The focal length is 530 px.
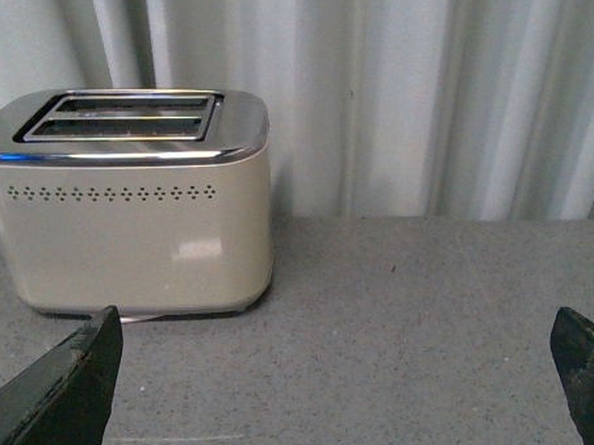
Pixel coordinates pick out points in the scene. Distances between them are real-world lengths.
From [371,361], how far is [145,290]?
0.694ft

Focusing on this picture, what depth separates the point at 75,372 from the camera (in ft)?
0.26

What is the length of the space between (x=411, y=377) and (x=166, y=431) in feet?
0.67

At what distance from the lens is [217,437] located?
398 mm

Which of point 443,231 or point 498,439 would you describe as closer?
point 498,439

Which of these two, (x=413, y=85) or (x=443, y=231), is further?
(x=443, y=231)

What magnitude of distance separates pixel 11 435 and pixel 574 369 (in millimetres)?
90

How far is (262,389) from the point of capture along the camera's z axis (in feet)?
1.43

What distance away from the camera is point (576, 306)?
0.53 m

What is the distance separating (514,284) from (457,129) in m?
0.21

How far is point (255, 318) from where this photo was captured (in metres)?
0.51

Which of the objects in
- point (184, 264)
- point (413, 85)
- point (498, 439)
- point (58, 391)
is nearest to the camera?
point (58, 391)

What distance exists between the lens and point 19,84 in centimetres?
56.1

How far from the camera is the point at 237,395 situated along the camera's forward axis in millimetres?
432

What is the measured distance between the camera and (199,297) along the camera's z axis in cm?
48.3

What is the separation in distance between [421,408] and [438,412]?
0.52 inches

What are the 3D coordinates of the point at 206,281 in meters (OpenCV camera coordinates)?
(-0.081, 0.053, 0.473)

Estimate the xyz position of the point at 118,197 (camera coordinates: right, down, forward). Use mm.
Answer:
(-144, -20, 418)

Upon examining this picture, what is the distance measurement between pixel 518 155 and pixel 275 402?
1.382 ft

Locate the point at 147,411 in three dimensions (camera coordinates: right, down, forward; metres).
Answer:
(-0.119, 0.150, 0.417)

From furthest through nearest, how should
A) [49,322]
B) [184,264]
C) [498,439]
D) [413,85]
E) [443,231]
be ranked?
[443,231]
[413,85]
[49,322]
[184,264]
[498,439]

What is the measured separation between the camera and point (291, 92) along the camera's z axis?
596 mm

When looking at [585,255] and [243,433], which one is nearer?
[243,433]
